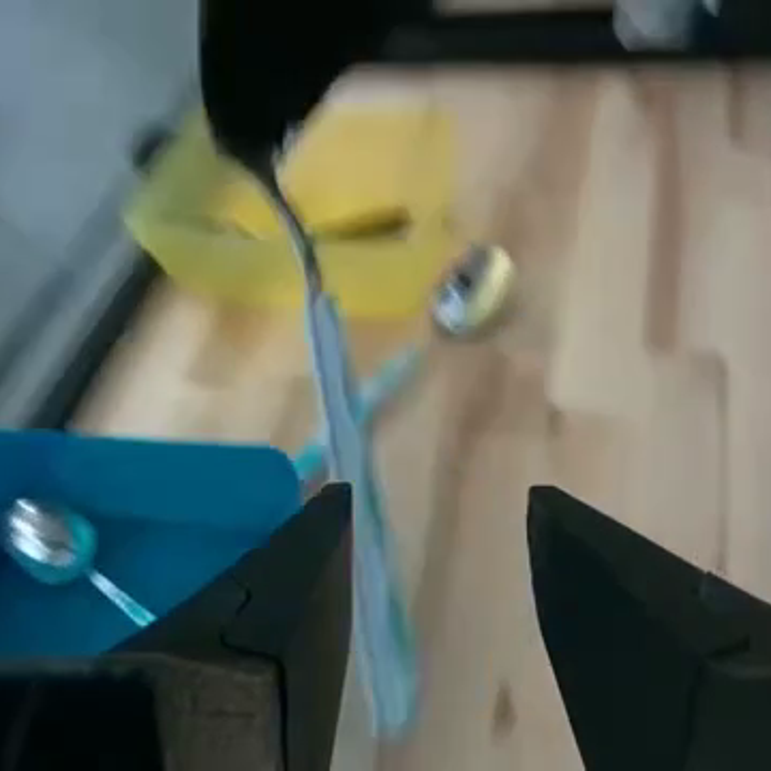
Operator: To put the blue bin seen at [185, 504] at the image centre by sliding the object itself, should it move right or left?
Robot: right
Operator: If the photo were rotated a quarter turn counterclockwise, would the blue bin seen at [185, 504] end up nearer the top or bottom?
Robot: bottom
